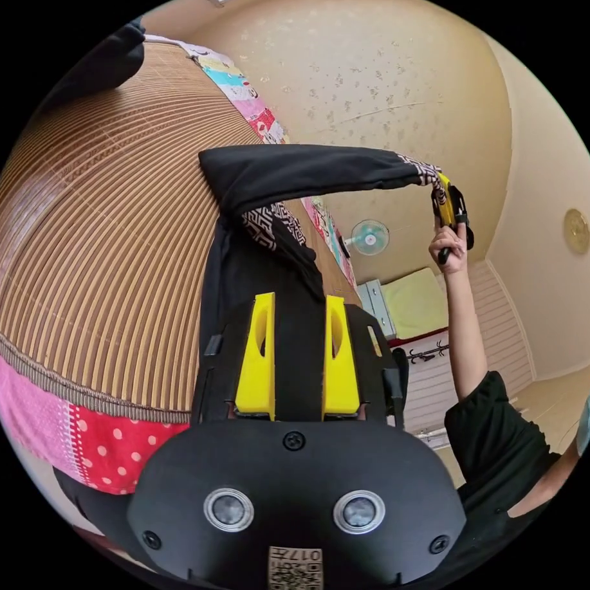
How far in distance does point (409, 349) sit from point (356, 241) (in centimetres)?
187.0

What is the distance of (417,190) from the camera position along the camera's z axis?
1527 millimetres

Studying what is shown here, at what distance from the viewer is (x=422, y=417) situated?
6.180ft

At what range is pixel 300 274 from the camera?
577 millimetres

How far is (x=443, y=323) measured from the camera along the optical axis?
2063 millimetres

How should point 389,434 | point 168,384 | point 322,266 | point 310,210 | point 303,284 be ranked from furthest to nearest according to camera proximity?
point 310,210 > point 322,266 > point 303,284 > point 168,384 > point 389,434

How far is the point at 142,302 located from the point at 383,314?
277.0 centimetres

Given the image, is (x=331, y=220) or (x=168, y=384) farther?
(x=331, y=220)

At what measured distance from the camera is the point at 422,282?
246.9 centimetres

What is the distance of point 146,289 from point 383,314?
2770 mm

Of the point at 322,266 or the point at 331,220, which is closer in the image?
the point at 322,266

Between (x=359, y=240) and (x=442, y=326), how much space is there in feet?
5.801

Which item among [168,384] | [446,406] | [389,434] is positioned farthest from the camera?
[446,406]

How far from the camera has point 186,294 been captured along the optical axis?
20.6cm

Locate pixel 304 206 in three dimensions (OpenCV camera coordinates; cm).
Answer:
(4.7, -49.6, 95.5)

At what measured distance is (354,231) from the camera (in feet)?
5.982

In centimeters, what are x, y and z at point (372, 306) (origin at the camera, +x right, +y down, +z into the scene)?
(118.4, 17.4, 262.9)

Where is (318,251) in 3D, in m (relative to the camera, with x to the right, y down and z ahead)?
(0.116, -0.222, 0.899)

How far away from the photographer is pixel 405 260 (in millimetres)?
2455

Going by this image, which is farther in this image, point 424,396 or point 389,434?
point 424,396

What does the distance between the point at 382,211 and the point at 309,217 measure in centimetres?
132.3

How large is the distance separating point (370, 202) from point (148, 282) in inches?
82.98

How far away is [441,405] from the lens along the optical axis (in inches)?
71.68
